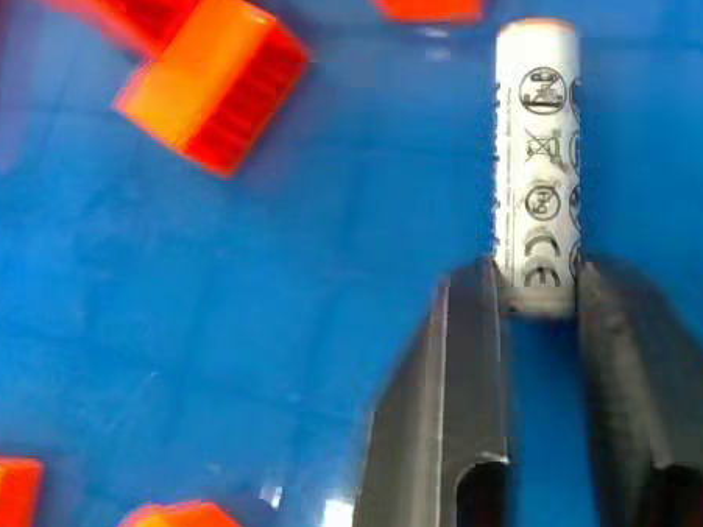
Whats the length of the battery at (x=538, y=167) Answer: I'd say 0.048 m.
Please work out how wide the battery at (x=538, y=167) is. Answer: Around 0.013 m, I'd say.
